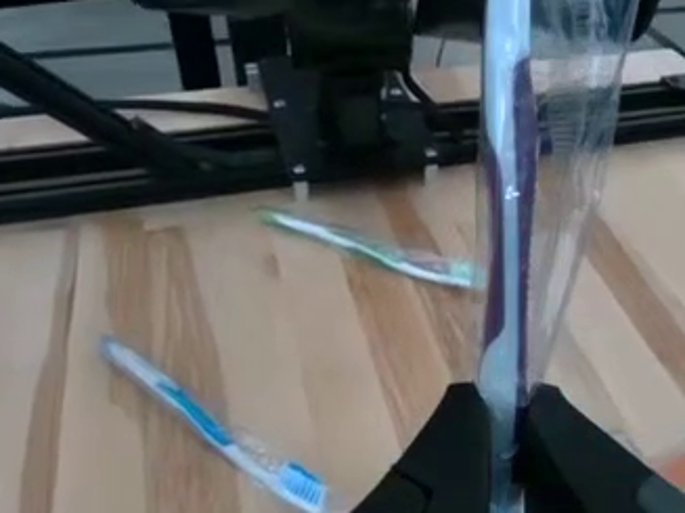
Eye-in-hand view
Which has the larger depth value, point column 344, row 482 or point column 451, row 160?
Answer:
point column 451, row 160
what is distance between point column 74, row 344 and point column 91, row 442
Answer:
79 mm
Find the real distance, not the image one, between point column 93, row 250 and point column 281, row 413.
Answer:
206 mm
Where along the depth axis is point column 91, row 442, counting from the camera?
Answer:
383 mm
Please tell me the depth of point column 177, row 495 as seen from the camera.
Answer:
355 mm
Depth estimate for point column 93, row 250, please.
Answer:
510 mm
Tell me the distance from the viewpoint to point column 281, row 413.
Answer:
391 mm
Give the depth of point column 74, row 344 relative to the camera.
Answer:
440 mm
